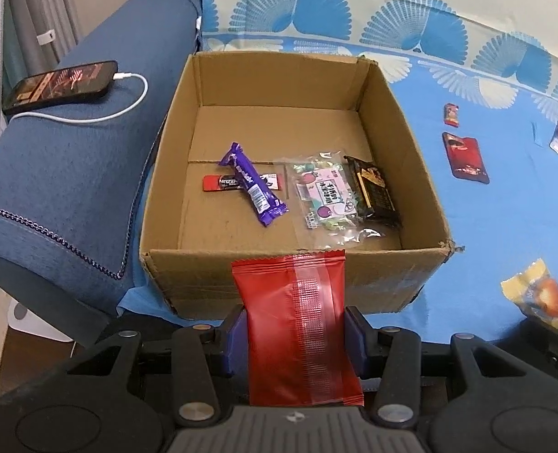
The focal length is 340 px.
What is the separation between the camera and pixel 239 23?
65.7cm

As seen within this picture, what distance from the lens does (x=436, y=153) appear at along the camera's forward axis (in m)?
0.53

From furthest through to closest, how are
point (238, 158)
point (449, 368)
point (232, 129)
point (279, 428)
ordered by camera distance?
point (232, 129)
point (238, 158)
point (449, 368)
point (279, 428)

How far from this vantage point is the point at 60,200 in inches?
11.15

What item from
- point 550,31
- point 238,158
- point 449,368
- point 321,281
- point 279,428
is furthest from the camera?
point 550,31

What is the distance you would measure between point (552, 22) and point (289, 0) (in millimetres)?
691

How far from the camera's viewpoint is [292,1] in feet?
2.03

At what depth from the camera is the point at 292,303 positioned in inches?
5.85

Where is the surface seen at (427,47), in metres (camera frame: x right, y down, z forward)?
(0.348, -0.432, 0.669)

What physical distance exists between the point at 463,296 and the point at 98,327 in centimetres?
46.0

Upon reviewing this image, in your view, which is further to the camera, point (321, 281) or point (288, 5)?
point (288, 5)

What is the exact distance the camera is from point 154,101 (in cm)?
43.1

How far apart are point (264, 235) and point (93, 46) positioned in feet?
1.33

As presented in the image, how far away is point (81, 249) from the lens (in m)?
0.29

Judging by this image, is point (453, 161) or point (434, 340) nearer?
point (434, 340)

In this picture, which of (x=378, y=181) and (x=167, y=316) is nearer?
(x=167, y=316)

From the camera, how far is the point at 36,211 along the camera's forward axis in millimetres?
262

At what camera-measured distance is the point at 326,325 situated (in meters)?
0.14

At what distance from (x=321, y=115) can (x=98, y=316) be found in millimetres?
438

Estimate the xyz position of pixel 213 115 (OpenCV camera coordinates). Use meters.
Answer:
(-0.104, -0.176, 0.511)

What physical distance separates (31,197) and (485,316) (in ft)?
1.76

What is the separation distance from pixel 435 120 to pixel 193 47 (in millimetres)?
511

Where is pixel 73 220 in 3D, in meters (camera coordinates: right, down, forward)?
(-0.202, -0.006, 0.289)
